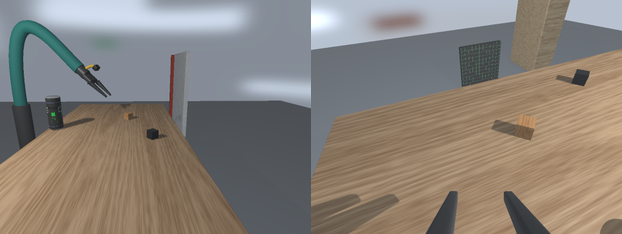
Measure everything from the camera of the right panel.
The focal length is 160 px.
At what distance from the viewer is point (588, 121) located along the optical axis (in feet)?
1.043

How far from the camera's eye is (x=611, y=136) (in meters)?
0.286

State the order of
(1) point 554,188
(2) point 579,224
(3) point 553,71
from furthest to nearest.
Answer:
(3) point 553,71, (1) point 554,188, (2) point 579,224

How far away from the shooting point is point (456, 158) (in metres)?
0.268

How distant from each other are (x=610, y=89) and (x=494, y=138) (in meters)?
0.354

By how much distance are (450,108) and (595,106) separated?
0.331 meters

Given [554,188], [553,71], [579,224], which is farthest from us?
[553,71]

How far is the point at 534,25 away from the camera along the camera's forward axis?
1875 millimetres

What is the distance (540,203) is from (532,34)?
2.197 metres

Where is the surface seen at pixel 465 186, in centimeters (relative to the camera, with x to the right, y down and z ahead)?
(-0.2, 10.1, 23.1)

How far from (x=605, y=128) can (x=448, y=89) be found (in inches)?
69.06

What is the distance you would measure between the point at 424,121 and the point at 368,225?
19.5 centimetres

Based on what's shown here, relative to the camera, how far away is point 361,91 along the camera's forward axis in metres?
2.001

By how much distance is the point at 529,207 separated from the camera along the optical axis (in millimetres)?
206

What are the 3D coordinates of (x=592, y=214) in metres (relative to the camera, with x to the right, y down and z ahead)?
(0.157, 0.121, 0.196)

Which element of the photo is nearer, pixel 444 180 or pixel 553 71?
pixel 444 180

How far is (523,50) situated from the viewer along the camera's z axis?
2.176m

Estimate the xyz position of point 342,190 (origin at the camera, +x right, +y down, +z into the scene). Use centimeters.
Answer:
(-18.4, 10.9, 23.6)

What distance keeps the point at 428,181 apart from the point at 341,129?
0.241 m

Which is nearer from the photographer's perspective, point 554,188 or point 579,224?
point 579,224

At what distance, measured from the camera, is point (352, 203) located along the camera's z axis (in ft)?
0.729

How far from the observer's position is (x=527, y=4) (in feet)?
6.202
